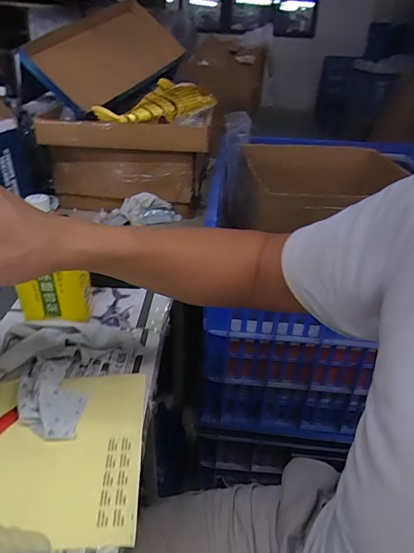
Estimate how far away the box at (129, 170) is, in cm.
93.0
